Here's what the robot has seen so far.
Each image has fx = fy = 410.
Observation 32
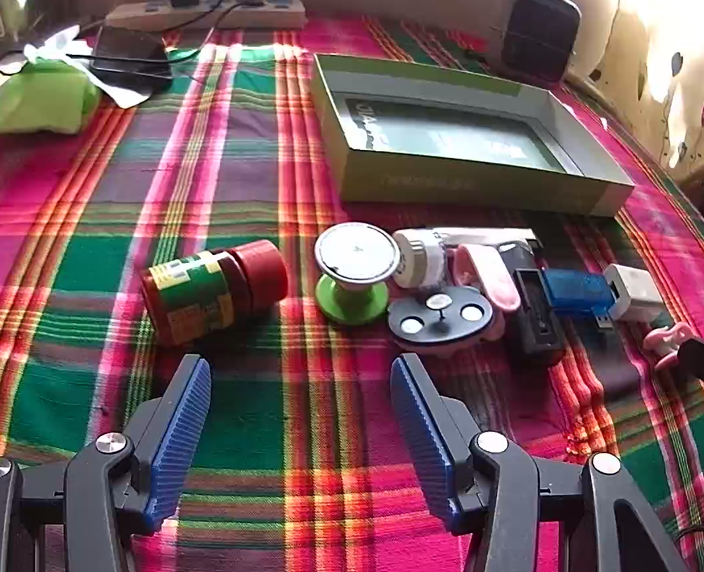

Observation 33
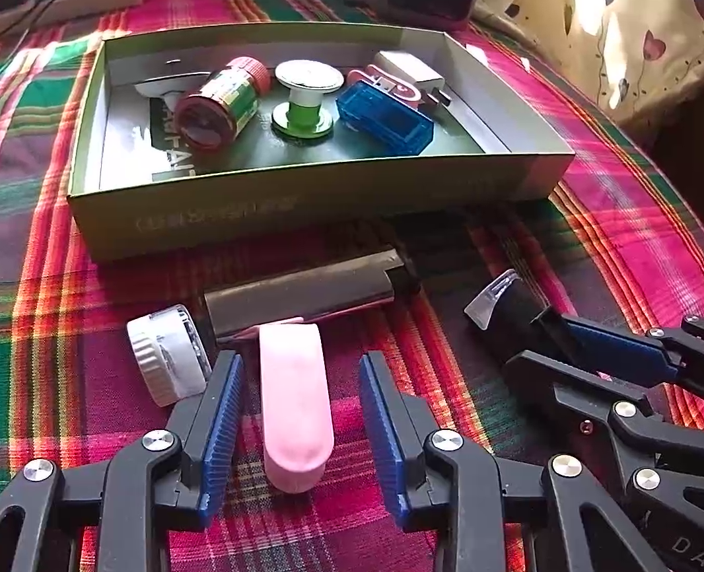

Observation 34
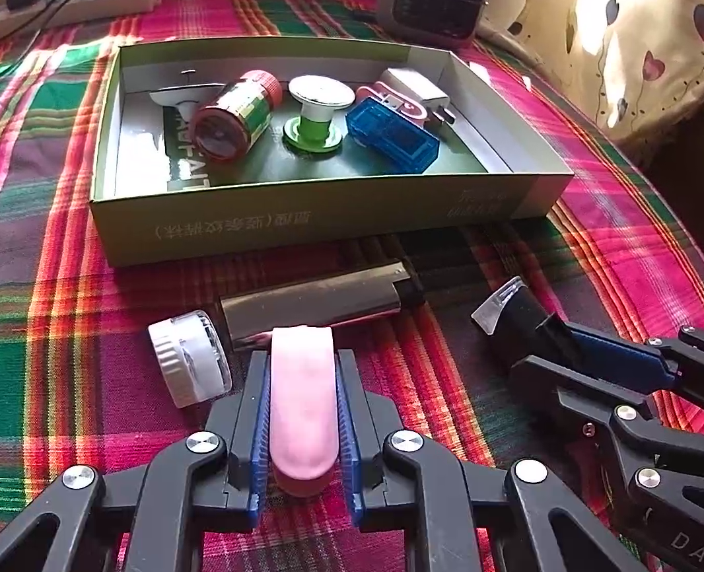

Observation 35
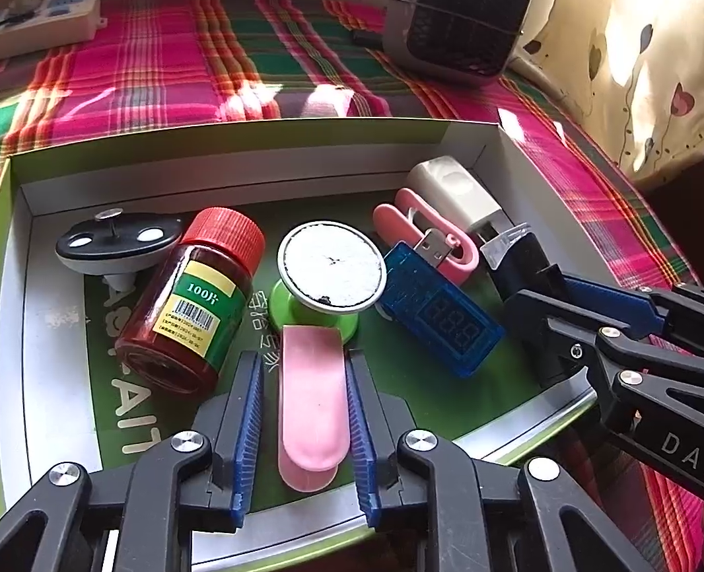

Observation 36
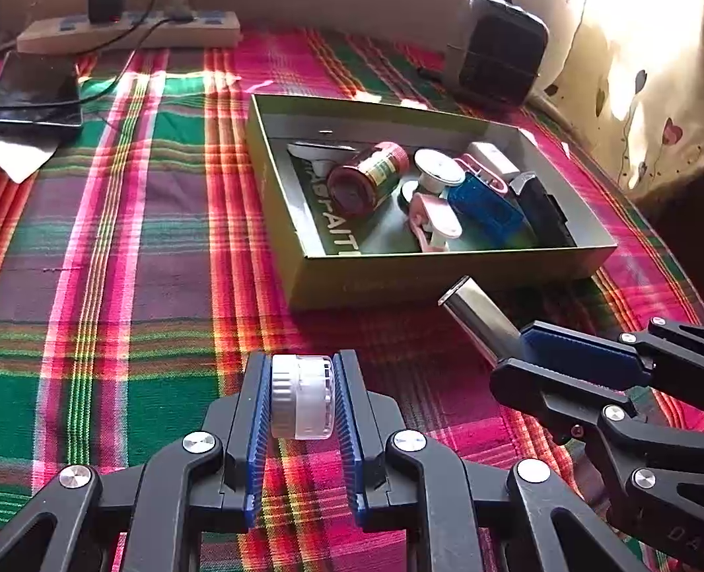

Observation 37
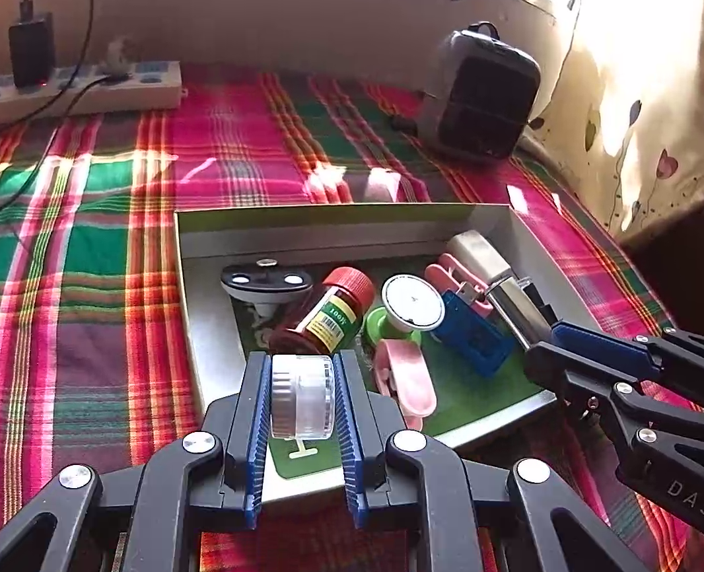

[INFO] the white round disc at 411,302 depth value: 20.0 cm.
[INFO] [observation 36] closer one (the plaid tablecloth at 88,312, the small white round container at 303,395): The small white round container.
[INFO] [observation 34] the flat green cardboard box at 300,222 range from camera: 15.7 cm.
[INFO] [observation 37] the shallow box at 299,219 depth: 22.6 cm.
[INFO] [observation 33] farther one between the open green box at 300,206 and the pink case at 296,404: The open green box.
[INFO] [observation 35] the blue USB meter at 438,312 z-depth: 14.5 cm.
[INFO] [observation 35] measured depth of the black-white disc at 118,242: 11.5 cm.
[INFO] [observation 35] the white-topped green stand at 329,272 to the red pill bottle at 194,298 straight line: 4.0 cm.
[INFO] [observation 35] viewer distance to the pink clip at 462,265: 16.0 cm.
